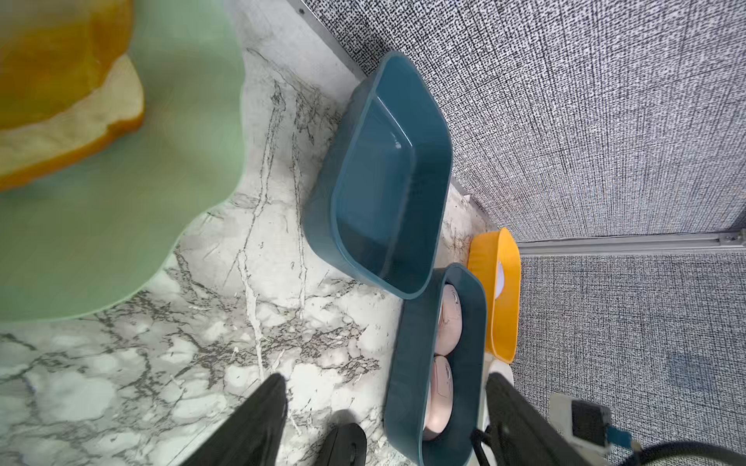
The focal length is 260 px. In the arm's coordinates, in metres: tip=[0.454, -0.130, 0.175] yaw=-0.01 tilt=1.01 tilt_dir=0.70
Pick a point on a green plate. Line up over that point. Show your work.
Green plate: pixel (91, 227)
Spot straight below the gripper: (218, 326)
Error right in the picture ≈ -0.071 m
Error up in the picture ≈ 0.060 m
Picture right, in the arm's axes = (cos(yaw), sin(yaw)) = (cos(-0.01), sin(-0.01)) = (1.000, -0.010)
Picture up, in the arm's axes = (-sin(yaw), cos(yaw)) = (0.010, 1.000)
Move = error right * picture right + error up * picture up = -0.071 * (1.000, -0.010) + 0.060 * (0.010, 1.000) = (-0.070, 0.061) m
Target = tip + move = (0.454, -0.130) + (-0.070, 0.061) = (0.384, -0.069) m
Length of the move = sqrt((-0.070)^2 + 0.061^2) = 0.093 m
Lined up before the move (within 0.02 m)? 0.093 >= 0.02, so no
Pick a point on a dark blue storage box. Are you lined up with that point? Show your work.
Dark blue storage box: pixel (377, 201)
Spot straight below the gripper: (218, 326)
Error right in the picture ≈ 0.174 m
Error up in the picture ≈ 0.122 m
Picture right, in the arm's axes = (cos(yaw), sin(yaw)) = (cos(-0.01), sin(-0.01)) = (1.000, -0.010)
Picture up, in the arm's axes = (-sin(yaw), cos(yaw)) = (0.010, 1.000)
Move = error right * picture right + error up * picture up = 0.174 * (1.000, -0.010) + 0.122 * (0.010, 1.000) = (0.175, 0.120) m
Target = tip + move = (0.454, -0.130) + (0.175, 0.120) = (0.629, -0.010) m
Length of the move = sqrt(0.175^2 + 0.120^2) = 0.212 m
Lined up (within 0.02 m)? 0.212 >= 0.02, so no
